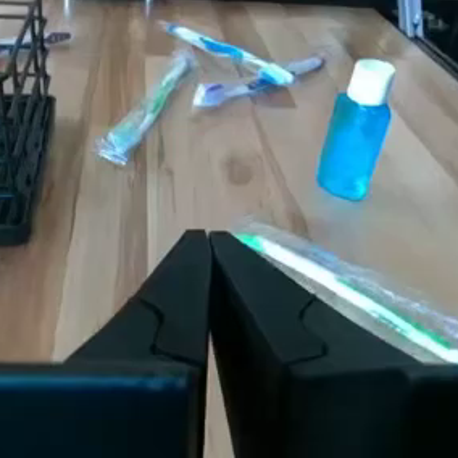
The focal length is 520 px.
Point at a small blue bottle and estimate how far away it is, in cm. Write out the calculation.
Pixel: (358, 121)
Edges: (332, 121), (384, 135)
Apparent span = sqrt((384 - 332)^2 + (135 - 121)^2) = 54 px
Real span ≈ 3.1 cm
Distance from the camera = focal length * real span / apparent span = 520 * 3.1 / 54 = 29.9 cm
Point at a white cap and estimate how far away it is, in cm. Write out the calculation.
Pixel: (373, 71)
Edges: (351, 76), (390, 88)
Apparent span = sqrt((390 - 351)^2 + (88 - 76)^2) = 41 px
Real span ≈ 2.2 cm
Distance from the camera = focal length * real span / apparent span = 520 * 2.2 / 41 = 27.9 cm
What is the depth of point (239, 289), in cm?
7.8
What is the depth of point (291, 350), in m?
0.061
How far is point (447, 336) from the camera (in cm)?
23.0
